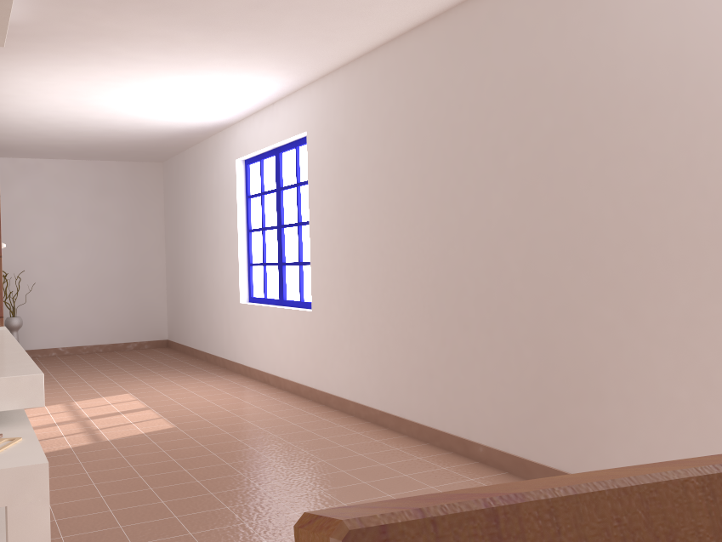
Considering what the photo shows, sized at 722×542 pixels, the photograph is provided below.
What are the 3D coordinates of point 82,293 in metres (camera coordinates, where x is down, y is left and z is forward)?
(0.30, 3.59, 9.62)

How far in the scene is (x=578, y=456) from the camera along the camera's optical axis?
3.48 metres

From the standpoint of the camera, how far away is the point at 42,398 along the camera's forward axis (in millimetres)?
2249

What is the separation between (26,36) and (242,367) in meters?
3.95

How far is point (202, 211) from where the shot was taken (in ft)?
28.0

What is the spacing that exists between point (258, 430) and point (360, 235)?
1.49 meters

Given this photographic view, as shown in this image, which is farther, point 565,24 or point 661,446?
point 565,24

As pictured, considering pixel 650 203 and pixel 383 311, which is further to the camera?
pixel 383 311

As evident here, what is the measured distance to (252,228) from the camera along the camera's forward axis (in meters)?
7.57

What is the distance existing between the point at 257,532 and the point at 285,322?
3423 millimetres

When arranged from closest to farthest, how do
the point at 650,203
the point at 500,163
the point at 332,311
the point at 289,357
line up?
the point at 650,203 < the point at 500,163 < the point at 332,311 < the point at 289,357

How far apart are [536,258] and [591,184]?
1.60 feet

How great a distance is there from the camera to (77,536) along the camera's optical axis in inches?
123

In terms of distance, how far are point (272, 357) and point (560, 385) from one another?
365 cm

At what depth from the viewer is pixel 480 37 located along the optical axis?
399 cm

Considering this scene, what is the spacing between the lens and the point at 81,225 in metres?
9.61

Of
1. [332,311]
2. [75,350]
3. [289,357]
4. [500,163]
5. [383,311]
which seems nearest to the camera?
[500,163]

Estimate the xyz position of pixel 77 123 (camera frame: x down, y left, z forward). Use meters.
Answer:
(-1.42, 2.73, 7.16)

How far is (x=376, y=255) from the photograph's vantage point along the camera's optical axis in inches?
199

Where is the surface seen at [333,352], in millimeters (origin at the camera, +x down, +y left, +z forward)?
(612, 206, 5670)

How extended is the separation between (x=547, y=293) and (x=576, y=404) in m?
0.53

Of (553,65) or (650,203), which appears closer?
(650,203)

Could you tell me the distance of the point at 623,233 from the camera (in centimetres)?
320
